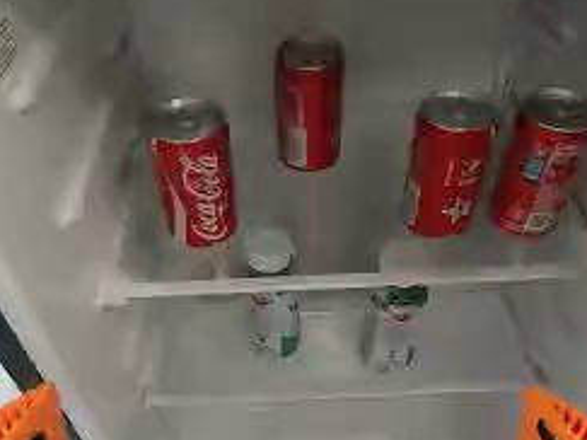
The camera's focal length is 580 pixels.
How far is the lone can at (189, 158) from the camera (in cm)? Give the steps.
Physical span ~ 11.1 cm
Edges: (184, 97), (197, 246)
Span in pixels = sqrt((197 - 184)**2 + (246 - 97)**2) = 150 px
Depth = focal length * physical span / span in pixels = 580 * 11.1 / 150 = 42.9 cm
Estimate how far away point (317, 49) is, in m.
0.460
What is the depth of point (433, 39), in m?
0.576
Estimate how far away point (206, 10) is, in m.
0.548
